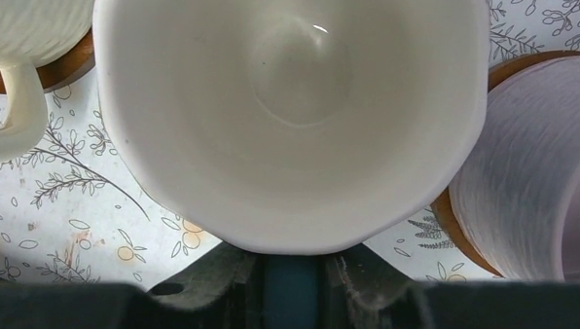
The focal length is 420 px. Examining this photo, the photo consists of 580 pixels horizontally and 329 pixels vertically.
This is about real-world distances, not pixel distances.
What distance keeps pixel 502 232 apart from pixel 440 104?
0.249 ft

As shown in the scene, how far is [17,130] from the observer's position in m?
0.17

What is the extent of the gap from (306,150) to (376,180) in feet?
0.08

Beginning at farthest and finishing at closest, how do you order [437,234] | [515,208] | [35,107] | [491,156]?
1. [437,234]
2. [35,107]
3. [491,156]
4. [515,208]

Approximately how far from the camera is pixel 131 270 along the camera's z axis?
8.91 inches

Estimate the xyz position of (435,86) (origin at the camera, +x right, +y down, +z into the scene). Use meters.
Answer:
(0.030, -0.016, 0.087)

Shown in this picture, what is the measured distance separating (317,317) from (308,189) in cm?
3.0

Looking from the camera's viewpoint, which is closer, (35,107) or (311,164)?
(311,164)

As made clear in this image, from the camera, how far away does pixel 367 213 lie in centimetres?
9.1

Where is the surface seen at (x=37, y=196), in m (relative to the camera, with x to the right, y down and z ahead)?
(-0.133, 0.017, 0.222)

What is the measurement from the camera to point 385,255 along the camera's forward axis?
21.6 cm

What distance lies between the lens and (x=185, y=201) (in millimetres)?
90

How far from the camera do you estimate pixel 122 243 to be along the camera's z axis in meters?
0.22

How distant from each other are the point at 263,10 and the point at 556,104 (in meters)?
0.10

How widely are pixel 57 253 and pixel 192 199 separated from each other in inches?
6.93

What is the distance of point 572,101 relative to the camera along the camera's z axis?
0.13 metres

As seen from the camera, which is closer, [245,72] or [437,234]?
[245,72]

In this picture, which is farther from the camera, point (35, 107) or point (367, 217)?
point (35, 107)

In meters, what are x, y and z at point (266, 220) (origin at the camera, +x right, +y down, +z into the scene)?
(-0.005, 0.012, 0.093)

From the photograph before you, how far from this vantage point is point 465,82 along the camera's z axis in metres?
0.08

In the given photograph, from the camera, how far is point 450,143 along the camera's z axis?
0.09 meters

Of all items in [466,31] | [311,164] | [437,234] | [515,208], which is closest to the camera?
[466,31]
